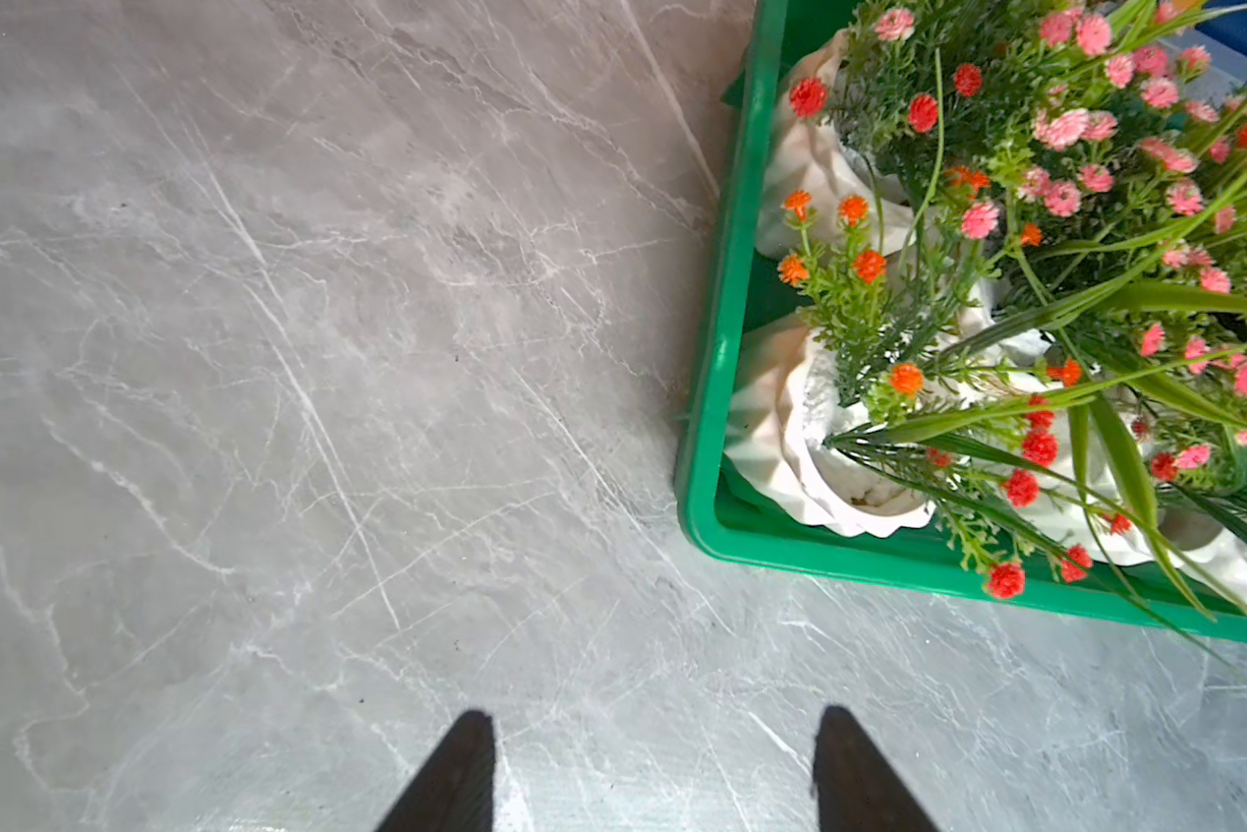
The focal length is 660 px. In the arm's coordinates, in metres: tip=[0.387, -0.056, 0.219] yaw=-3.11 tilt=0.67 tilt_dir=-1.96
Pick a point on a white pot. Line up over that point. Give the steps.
White pot: pixel (787, 411)
Where the gripper would land: (516, 556)
Gap right in the picture: about 0.089 m
Gap up in the picture: about 0.055 m
Picture right, in the arm's axes = (cos(yaw), sin(yaw)) = (cos(-3.11), sin(-3.11)) = (-1.000, -0.032)
Picture up, in the arm's axes = (-sin(yaw), cos(yaw)) = (0.032, -1.000)
Move = gap right * picture right + gap up * picture up = 0.089 * (-1.000, -0.032) + 0.055 * (0.032, -1.000) = (-0.087, -0.058) m
Goal = tip + move = (0.387, -0.056) + (-0.087, -0.058) = (0.300, -0.114) m
Distance to move = sqrt((-0.087)^2 + (-0.058)^2) = 0.105 m
Lined up before moving (within 0.02 m)? 0.105 >= 0.02, so no
